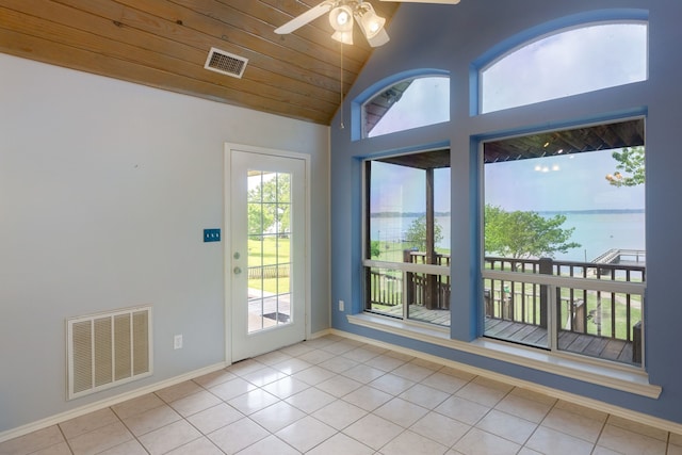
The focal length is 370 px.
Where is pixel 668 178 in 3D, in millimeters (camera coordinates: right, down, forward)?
(2100, -314, 2367)

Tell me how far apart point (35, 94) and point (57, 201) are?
72cm

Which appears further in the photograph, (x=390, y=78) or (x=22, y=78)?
(x=390, y=78)

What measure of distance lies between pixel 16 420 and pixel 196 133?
2.40 metres

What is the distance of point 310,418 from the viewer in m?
2.60

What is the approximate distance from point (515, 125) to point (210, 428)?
126 inches

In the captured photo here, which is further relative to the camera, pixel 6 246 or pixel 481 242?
pixel 481 242

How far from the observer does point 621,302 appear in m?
2.73

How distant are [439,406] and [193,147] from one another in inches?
115

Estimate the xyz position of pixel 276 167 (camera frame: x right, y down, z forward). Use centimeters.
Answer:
(-67, -62, 386)

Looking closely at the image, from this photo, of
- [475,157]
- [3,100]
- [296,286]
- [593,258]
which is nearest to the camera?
[3,100]

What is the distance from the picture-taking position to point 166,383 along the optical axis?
310 centimetres

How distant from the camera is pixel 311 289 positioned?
427cm

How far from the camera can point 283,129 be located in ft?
13.0

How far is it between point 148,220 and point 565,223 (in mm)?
3329

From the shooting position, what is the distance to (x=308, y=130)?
420 centimetres

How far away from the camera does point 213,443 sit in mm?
2314

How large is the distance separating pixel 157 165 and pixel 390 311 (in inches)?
108

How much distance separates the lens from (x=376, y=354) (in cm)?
379

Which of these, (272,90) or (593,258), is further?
(272,90)

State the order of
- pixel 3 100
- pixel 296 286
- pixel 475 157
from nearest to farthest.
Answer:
pixel 3 100, pixel 475 157, pixel 296 286

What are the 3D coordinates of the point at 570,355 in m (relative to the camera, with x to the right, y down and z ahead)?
(1.81, 1.01, 2.91)

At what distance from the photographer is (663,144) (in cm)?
238
